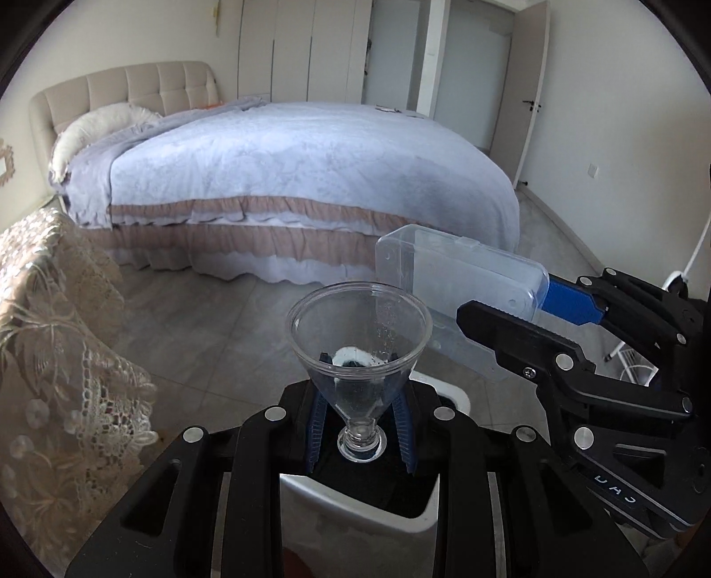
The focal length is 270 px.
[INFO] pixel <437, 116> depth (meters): 2.83
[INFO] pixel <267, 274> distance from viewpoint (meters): 0.85
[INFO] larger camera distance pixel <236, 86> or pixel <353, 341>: pixel <236, 86>
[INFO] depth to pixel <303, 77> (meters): 2.24
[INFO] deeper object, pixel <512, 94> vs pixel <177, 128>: pixel <512, 94>
